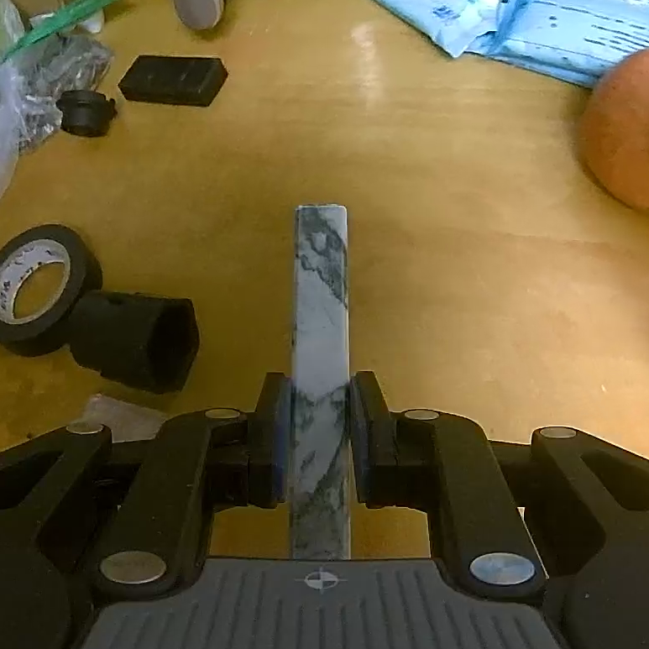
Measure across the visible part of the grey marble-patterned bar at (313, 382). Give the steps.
Real size ≈ 1.2 cm
Edges: (292, 382), (348, 382)
Size in pixels = 348 - 292 = 56 px
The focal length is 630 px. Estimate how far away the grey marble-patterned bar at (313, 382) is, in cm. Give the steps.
Distance = focal length · real size / size in pixels = 630 · 1.2 / 56 = 13.5 cm
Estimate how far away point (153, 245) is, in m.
0.329
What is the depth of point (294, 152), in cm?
34.8
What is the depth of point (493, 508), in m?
0.067
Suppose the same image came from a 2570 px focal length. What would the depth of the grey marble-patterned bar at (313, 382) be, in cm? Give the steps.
Distance = focal length · real size / size in pixels = 2570 · 1.2 / 56 = 55.1 cm
